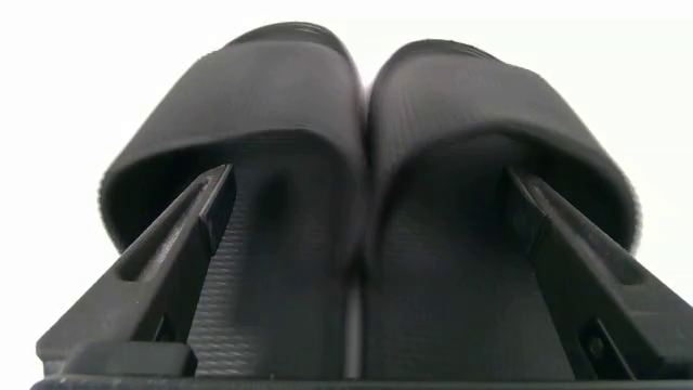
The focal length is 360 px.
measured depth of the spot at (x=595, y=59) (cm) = 22.4
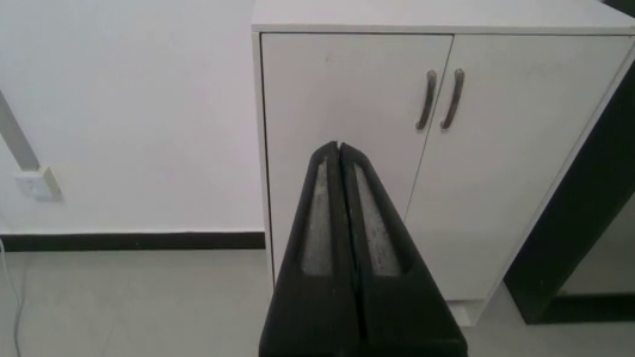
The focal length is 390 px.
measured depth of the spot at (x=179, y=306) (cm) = 114.9
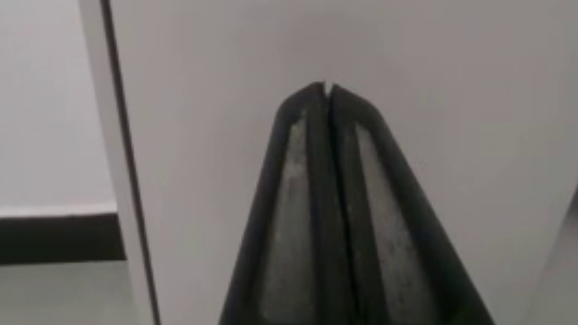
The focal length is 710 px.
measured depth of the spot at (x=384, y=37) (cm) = 34.7
